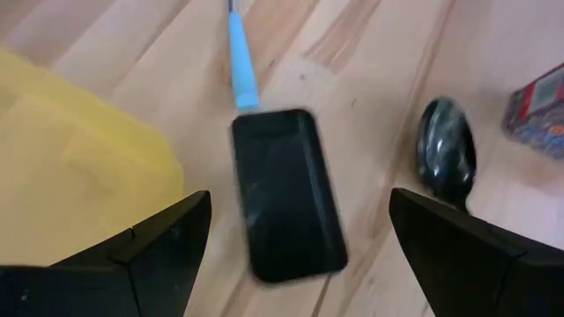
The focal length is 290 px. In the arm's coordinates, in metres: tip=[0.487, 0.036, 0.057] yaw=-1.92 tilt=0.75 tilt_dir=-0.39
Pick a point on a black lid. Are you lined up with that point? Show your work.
Black lid: pixel (288, 191)
Where the gripper would land if lowered vertically: (308, 205)
Error right in the picture ~ -0.009 m
Error up in the picture ~ 0.001 m
Picture right, in the arm's axes = (cos(yaw), sin(yaw)) = (cos(-1.92), sin(-1.92)) = (-0.342, -0.940)
Picture up, in the arm's axes = (-sin(yaw), cos(yaw)) = (0.940, -0.342)
Move = error right * picture right + error up * picture up = -0.009 * (-0.342, -0.940) + 0.001 * (0.940, -0.342) = (0.004, 0.008) m
New position = tip + move = (0.487, 0.036) + (0.004, 0.008) = (0.491, 0.044) m
Length of the move = sqrt(0.004**2 + 0.008**2) = 0.009 m
Lined up (within 0.02 m)? 0.009 < 0.02, so yes
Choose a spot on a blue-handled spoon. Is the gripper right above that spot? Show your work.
Blue-handled spoon: pixel (240, 60)
Where the gripper would land if lowered vertically: (308, 205)
Error right in the picture ~ -0.036 m
Error up in the picture ~ 0.107 m
Picture right, in the arm's axes = (cos(yaw), sin(yaw)) = (cos(-1.92), sin(-1.92)) = (-0.342, -0.940)
Picture up, in the arm's axes = (-sin(yaw), cos(yaw)) = (0.940, -0.342)
Move = error right * picture right + error up * picture up = -0.036 * (-0.342, -0.940) + 0.107 * (0.940, -0.342) = (0.113, -0.003) m
New position = tip + move = (0.487, 0.036) + (0.113, -0.003) = (0.600, 0.033) m
Length of the move = sqrt(0.113**2 + (-0.003)**2) = 0.113 m
Lined up (within 0.02 m)? 0.113 >= 0.02, so no
